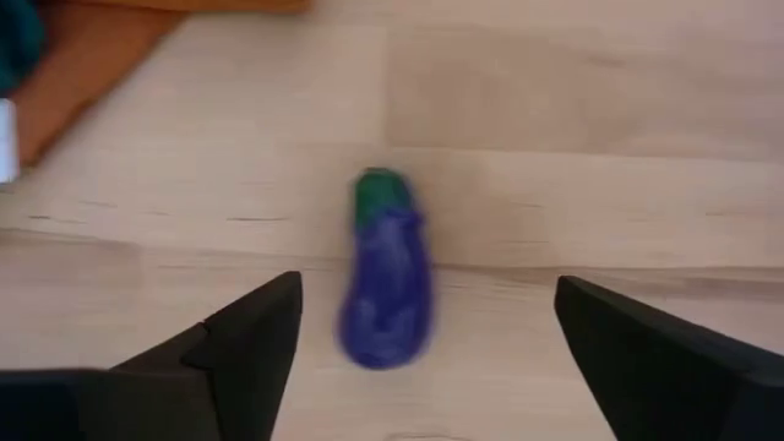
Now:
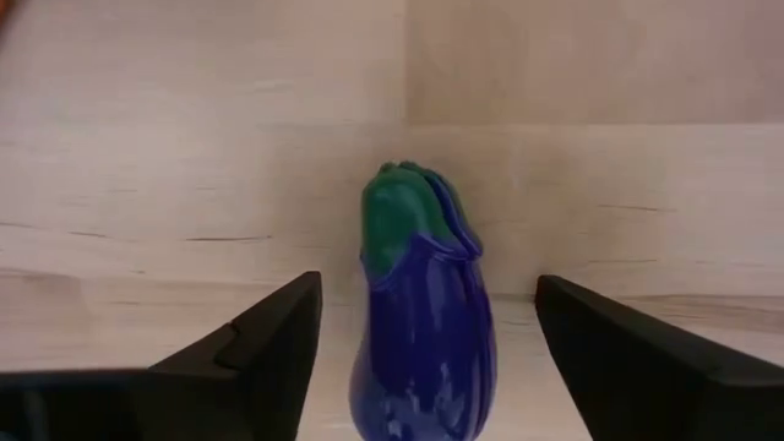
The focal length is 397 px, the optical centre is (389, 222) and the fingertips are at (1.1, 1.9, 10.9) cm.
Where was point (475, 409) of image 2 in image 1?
[412, 328]
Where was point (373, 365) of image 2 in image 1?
[359, 292]
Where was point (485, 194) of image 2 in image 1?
[435, 192]
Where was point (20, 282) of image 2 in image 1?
[95, 248]
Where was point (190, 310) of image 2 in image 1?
[222, 273]
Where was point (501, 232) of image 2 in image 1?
[447, 219]
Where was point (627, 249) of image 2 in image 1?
[528, 233]
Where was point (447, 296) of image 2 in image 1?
[401, 246]
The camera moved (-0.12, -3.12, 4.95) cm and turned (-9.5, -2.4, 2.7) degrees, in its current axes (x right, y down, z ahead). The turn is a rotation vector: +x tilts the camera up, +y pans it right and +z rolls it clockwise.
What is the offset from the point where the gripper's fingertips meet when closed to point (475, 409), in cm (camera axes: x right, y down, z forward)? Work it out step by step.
Same point in image 1: (412, 328)
Lens distortion: small
With the camera's turn undone = (412, 328) rotated by (9.5, 2.4, -2.7) degrees = (431, 259)
Parallax in y = 259 - 409 = -150 px
Pixels from centre = 259 - 222 = 37 px
Depth = (focal length * move down - pixels from centre * move ahead) / parallax = (397 * (-3.12) - 37 * 4.95) / (-150) = (-1238.64 - 183.15) / (-150) = -1421.79 / (-150) = 9.5 cm
Right of the camera = (x - centre x) * depth / focal length = (475 - 389) * 9.5 / 397 = 2.1 cm
Down from the camera = (y - centre y) * depth / focal length = (409 - 222) * 9.5 / 397 = 4.5 cm
From the fingertips = (right, down, depth) - fingertips = (2.1, 4.5, 9.5) - (1.1, 1.9, 10.9) = (1.0, 2.6, -1.4) cm
Between the fingers? no
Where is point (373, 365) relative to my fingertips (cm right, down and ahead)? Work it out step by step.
Same point in image 1: (359, 292)
Lens distortion: small
With the camera's turn undone = (359, 292) rotated by (9.5, 2.4, -2.7) degrees = (378, 226)
Parallax in y = 226 - 365 = -139 px
Pixels from centre = 226 - 222 = 4 px
Depth = (focal length * move down - pixels from centre * move ahead) / parallax = (397 * (-3.12) - 4 * 4.95) / (-139) = (-1238.64 - 19.8) / (-139) = -1258.44 / (-139) = 9.1 cm
Right of the camera = (x - centre x) * depth / focal length = (373 - 389) * 9.1 / 397 = -0.4 cm
Down from the camera = (y - centre y) * depth / focal length = (365 - 222) * 9.1 / 397 = 3.3 cm
From the fingertips = (right, down, depth) - fingertips = (-0.4, 3.3, 9.1) - (1.1, 1.9, 10.9) = (-1.5, 1.4, -1.8) cm
Between the fingers? yes
